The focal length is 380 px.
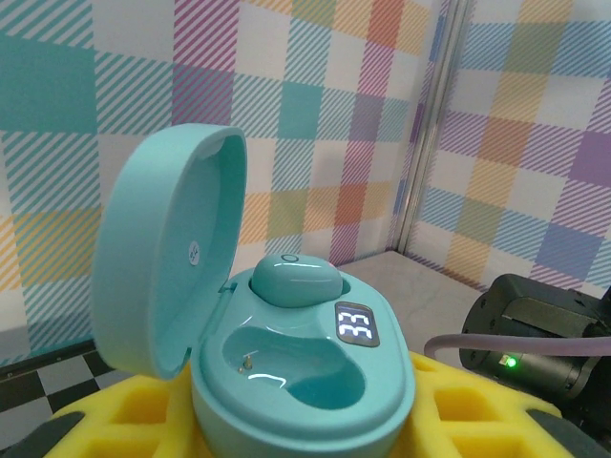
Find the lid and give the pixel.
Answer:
[162, 258]

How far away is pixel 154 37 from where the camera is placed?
16.99 inches

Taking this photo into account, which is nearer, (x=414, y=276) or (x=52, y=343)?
(x=52, y=343)

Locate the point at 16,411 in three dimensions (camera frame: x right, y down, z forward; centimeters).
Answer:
(-24.3, 15.6, 31.9)

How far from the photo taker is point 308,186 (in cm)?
68.7

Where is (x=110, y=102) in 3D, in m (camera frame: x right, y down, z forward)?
(-0.217, -0.146, 0.425)

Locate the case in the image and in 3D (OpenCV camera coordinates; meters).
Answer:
(305, 391), at (0.001, 0.028, 0.064)

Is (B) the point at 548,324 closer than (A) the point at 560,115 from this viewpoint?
Yes

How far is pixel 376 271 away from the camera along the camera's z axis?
31.08 inches

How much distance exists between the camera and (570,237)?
0.706 metres

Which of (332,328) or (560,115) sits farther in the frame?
(560,115)

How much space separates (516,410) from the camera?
61mm

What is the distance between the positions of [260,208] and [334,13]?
33.3 cm

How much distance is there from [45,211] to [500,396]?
0.479 metres

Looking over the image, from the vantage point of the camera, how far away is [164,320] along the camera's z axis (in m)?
0.065

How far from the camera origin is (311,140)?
65.5 centimetres

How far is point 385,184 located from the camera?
85.6 cm

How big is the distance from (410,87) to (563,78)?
10.85 inches

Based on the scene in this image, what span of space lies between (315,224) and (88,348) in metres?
0.445
